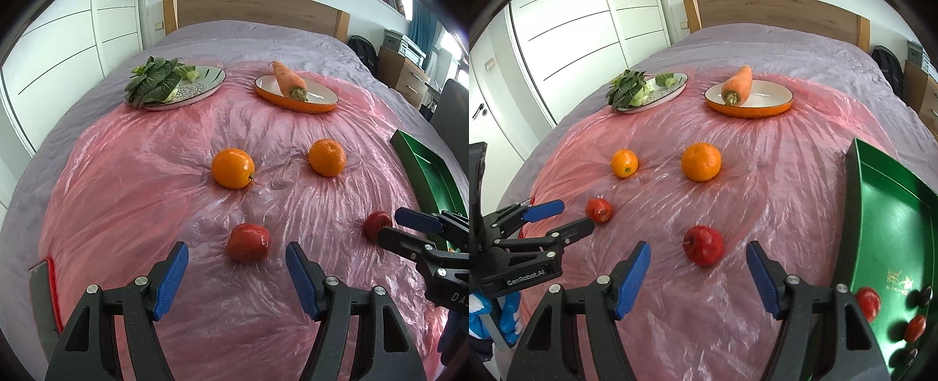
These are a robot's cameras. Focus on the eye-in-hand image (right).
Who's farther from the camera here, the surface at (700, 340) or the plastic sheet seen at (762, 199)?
the plastic sheet seen at (762, 199)
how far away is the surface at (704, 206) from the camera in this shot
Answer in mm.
177 mm
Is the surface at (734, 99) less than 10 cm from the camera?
no
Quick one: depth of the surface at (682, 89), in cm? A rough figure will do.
37 cm
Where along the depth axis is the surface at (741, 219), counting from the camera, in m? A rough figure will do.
0.16 m
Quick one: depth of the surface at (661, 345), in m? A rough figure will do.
0.10 m
